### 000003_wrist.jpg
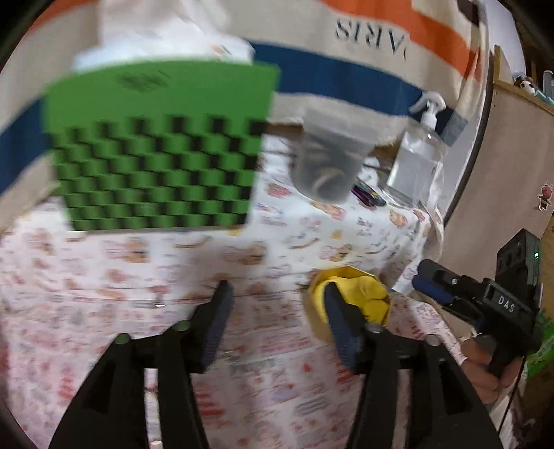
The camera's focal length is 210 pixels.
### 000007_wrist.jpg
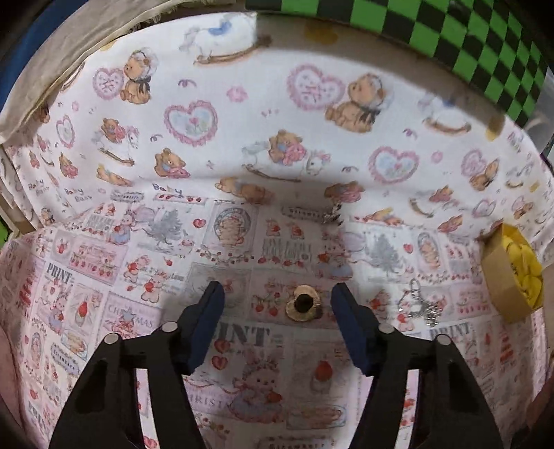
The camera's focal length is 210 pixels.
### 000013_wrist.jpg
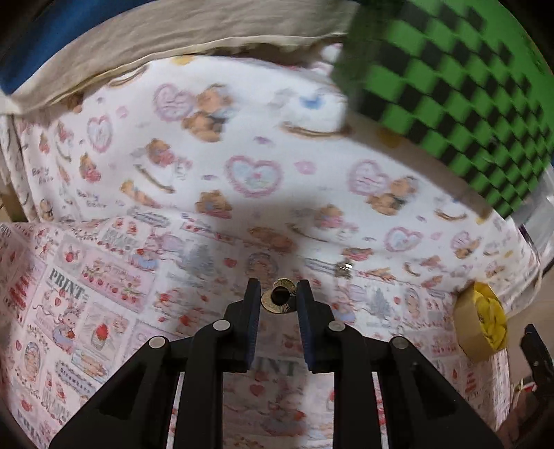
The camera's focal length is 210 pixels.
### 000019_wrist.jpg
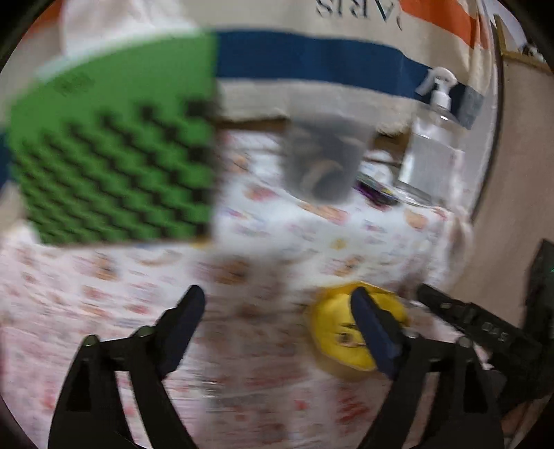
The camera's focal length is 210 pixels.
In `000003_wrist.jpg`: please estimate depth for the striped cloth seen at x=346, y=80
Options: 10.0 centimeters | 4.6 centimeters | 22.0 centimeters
22.0 centimeters
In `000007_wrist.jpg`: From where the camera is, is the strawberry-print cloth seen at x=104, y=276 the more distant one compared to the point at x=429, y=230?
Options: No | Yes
No
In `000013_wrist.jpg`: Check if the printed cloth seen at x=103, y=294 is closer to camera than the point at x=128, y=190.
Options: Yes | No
Yes
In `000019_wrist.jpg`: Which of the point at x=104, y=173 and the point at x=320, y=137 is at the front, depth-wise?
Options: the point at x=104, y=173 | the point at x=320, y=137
the point at x=104, y=173
